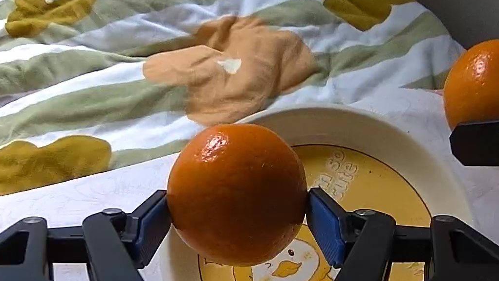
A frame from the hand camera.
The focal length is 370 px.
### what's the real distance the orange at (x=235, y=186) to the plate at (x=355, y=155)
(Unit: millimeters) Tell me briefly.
Best guess: 167 millimeters.

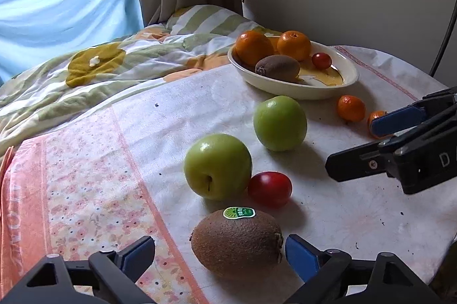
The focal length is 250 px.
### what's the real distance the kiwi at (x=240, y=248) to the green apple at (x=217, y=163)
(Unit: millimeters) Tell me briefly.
Best guess: 65 millimeters.

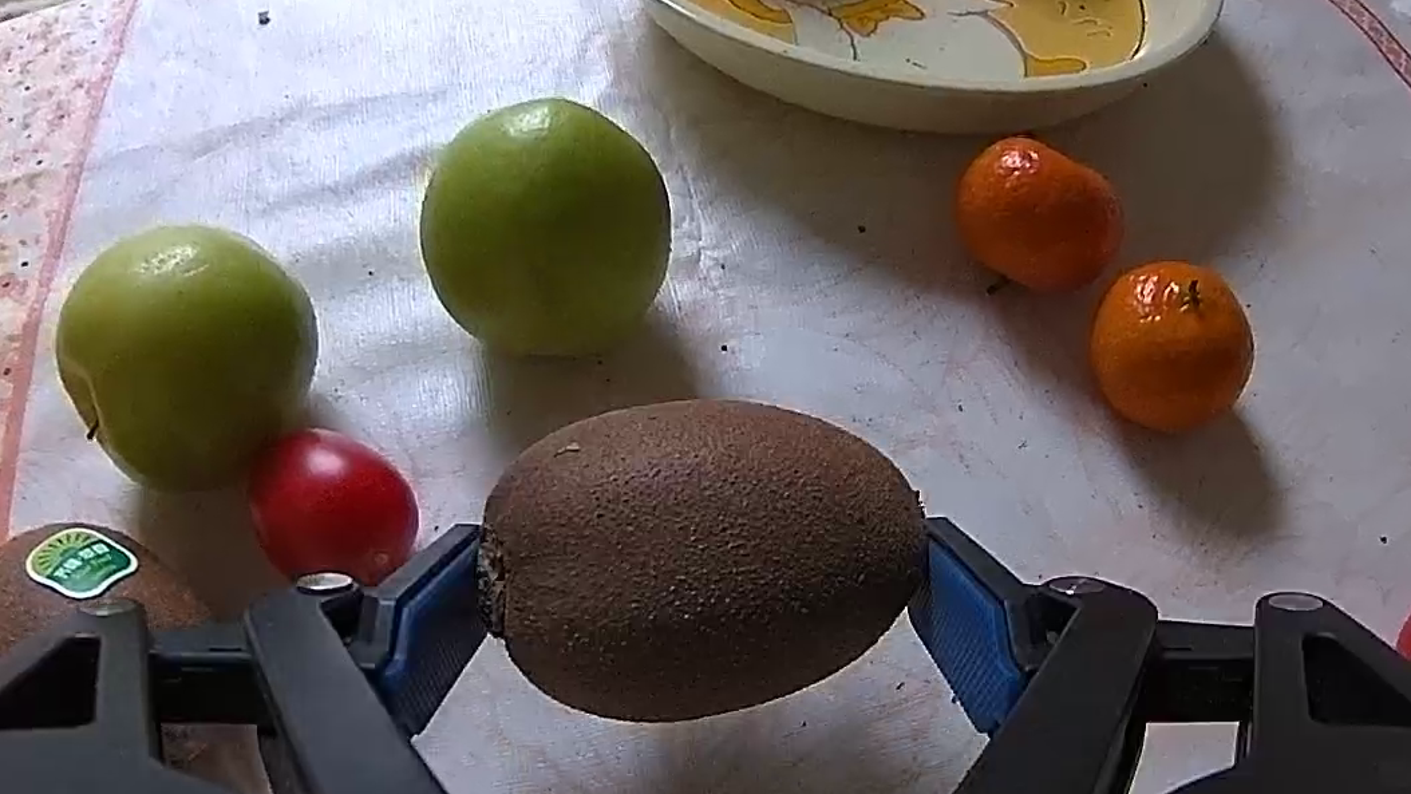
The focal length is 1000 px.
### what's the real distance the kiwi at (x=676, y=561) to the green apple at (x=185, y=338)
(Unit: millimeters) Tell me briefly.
Best guess: 108 millimeters.

